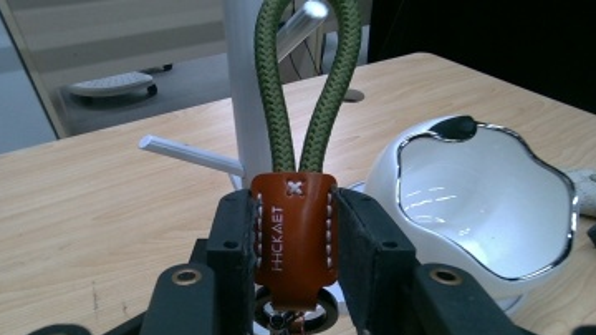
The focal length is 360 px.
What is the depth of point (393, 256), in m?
0.07
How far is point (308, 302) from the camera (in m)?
0.10
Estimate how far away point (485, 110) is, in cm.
50.2
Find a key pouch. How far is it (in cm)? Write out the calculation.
Pixel: (295, 246)
Opposite edges: (293, 172), (298, 310)
Span in pixels = √((298 − 293)² + (310 − 172)²) = 138 px
Actual span ≈ 3.6 cm
Distance = focal length × actual span / span in pixels = 360 × 3.6 / 138 = 9.4 cm
